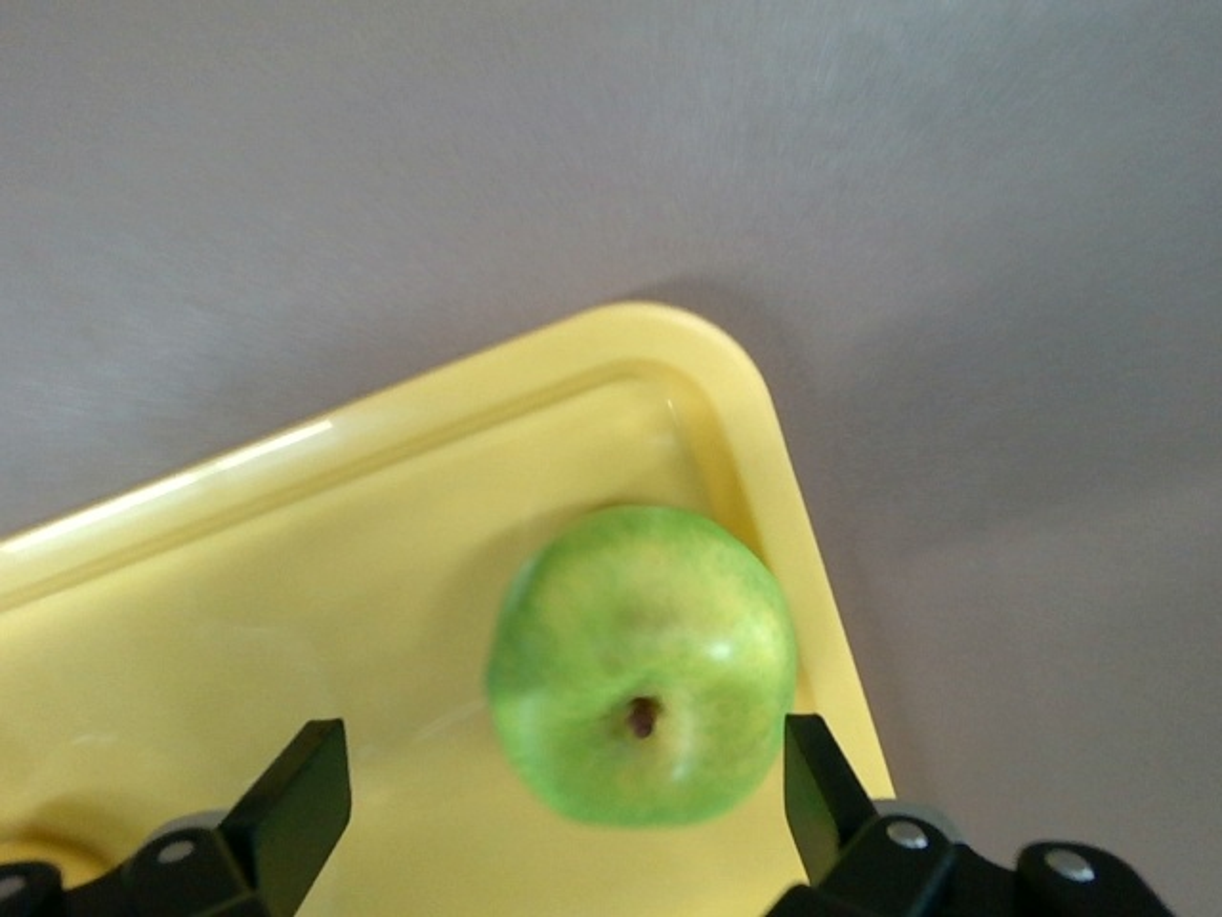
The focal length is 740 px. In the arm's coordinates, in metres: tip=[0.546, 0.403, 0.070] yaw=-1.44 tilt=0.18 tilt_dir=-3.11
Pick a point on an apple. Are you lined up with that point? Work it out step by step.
Apple: at (642, 663)
Going straight down, the gripper lands at: (568, 716)
Gap right in the picture ≈ 0.017 m
Gap up in the picture ≈ 0.012 m
Picture right, in the arm's axes = (cos(yaw), sin(yaw)) = (cos(-1.44), sin(-1.44)) = (0.130, -0.991)
Picture up, in the arm's axes = (-sin(yaw), cos(yaw)) = (0.991, 0.130)
Move = gap right × picture right + gap up × picture up = 0.017 × (0.130, -0.991) + 0.012 × (0.991, 0.130) = (0.014, -0.015) m
New position = tip + move = (0.546, 0.403) + (0.014, -0.015) = (0.560, 0.388) m
Length of the move = √(0.014² + (-0.015)²) = 0.021 m
Lined up (within 0.02 m)? 0.021 ≥ 0.02, so no
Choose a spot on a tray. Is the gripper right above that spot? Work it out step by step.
Tray: at (312, 574)
Going straight down, the gripper lands at: (568, 716)
Gap right in the picture ≈ -0.079 m
Gap up in the picture ≈ 0.011 m
Picture right, in the arm's axes = (cos(yaw), sin(yaw)) = (cos(-1.44), sin(-1.44)) = (0.130, -0.991)
Picture up, in the arm's axes = (-sin(yaw), cos(yaw)) = (0.991, 0.130)
Move = gap right × picture right + gap up × picture up = -0.079 × (0.130, -0.991) + 0.011 × (0.991, 0.130) = (0.001, 0.080) m
New position = tip + move = (0.546, 0.403) + (0.001, 0.080) = (0.547, 0.483) m
Length of the move = √(0.001² + 0.080²) = 0.080 m
Lined up (within 0.02 m)? 0.080 ≥ 0.02, so no
